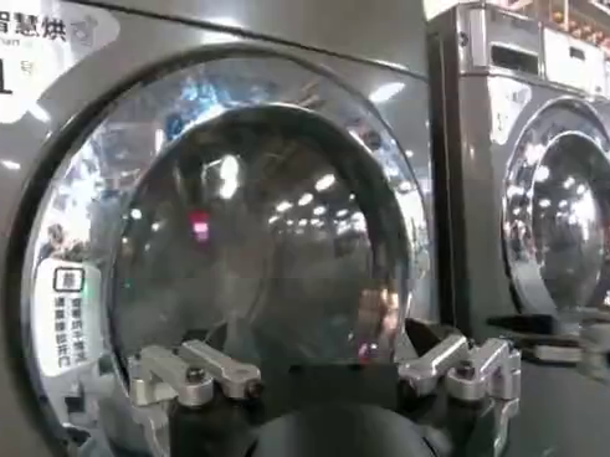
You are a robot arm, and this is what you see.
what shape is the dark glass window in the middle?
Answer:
It's round.
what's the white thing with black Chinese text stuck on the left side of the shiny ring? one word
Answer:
Sticker
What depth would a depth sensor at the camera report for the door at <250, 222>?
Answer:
52.4 cm
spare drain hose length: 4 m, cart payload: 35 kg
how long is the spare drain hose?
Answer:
4 m
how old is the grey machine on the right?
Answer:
can't tell from the photo
